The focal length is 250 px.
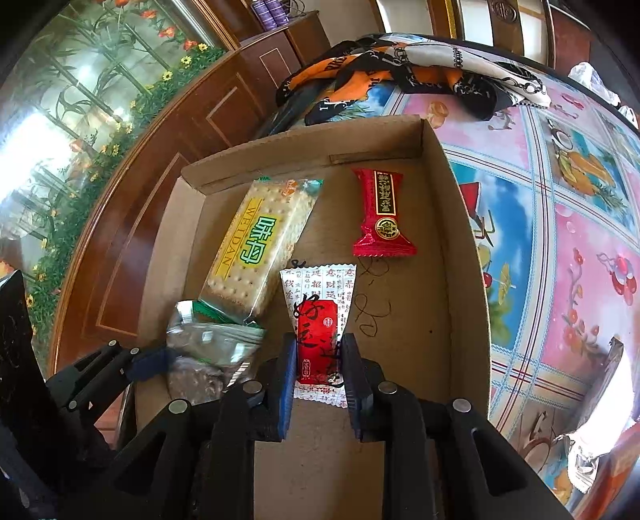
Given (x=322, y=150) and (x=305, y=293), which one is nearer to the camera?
(x=305, y=293)

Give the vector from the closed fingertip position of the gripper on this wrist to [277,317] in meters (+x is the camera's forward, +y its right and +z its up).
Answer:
(0.017, -0.025, 0.011)

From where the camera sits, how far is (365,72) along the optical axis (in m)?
0.210

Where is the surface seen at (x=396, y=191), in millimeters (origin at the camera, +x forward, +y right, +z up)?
(137, 48, 51)

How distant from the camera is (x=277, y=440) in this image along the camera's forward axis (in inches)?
2.57

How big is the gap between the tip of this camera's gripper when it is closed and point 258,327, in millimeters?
35

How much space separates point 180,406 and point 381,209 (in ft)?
0.434

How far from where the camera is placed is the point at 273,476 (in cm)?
11.6

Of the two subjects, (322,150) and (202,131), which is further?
(202,131)

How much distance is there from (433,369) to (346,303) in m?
0.059

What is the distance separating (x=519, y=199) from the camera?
5.03 inches

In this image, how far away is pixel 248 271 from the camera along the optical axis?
14.1 cm

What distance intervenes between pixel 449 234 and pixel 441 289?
3.1 centimetres

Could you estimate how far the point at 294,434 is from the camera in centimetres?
12.2

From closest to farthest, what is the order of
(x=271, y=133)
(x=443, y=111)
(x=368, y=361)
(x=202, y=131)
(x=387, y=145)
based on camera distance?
(x=368, y=361) → (x=387, y=145) → (x=443, y=111) → (x=271, y=133) → (x=202, y=131)

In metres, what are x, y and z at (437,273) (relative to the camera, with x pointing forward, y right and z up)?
(0.126, 0.068, 0.002)

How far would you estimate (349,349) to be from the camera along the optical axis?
10.4cm

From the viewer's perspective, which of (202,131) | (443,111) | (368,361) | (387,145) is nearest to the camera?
(368,361)

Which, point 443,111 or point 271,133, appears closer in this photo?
point 443,111

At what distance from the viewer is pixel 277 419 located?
0.067 metres

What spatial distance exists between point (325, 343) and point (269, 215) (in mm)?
85

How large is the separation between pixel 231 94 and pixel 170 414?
1.157m

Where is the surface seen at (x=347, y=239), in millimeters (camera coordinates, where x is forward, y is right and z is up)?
(149, 20, 22)

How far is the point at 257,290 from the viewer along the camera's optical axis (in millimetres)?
135

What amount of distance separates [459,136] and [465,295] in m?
0.155

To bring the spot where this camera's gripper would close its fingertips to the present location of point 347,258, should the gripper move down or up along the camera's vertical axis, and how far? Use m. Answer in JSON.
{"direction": "up", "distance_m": 0.047}

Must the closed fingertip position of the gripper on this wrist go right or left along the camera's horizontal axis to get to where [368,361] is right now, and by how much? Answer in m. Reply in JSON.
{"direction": "right", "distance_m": 0.021}
